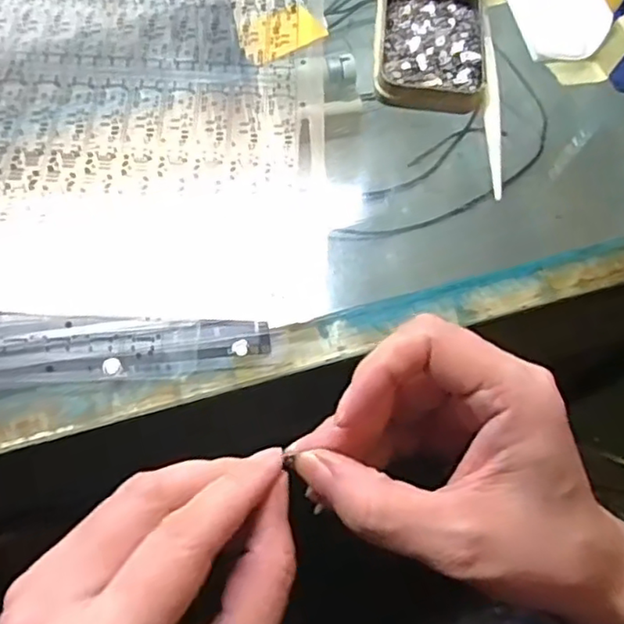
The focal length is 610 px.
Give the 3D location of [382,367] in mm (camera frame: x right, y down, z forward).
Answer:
(23, 17, 205)

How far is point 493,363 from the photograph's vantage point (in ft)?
0.668

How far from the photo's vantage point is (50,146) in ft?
0.995

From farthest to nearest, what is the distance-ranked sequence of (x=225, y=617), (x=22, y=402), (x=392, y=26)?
(x=392, y=26), (x=22, y=402), (x=225, y=617)

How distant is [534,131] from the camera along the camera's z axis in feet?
1.821

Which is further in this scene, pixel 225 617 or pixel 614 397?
pixel 614 397

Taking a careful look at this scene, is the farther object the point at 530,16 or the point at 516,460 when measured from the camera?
the point at 530,16

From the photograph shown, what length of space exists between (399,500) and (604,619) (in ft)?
0.270

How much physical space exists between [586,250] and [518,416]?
0.492ft

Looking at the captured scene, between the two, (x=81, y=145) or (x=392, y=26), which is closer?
(x=81, y=145)

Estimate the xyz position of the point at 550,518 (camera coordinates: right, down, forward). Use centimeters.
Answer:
(7.4, 6.3, 20.3)

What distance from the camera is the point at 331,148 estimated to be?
510mm

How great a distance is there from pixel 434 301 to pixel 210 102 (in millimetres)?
161

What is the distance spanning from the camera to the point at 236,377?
0.277 meters

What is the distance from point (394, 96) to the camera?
33.0cm

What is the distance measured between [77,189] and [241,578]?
19.8 centimetres

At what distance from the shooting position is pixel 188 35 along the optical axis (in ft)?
1.117

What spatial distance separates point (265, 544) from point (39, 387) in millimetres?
128

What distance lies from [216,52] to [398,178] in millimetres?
233

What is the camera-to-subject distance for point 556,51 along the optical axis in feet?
1.202

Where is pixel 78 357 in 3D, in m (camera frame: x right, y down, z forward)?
(-0.103, 0.019, 0.267)

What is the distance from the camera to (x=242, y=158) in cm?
31.2

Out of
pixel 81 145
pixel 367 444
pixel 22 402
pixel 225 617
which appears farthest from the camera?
pixel 81 145
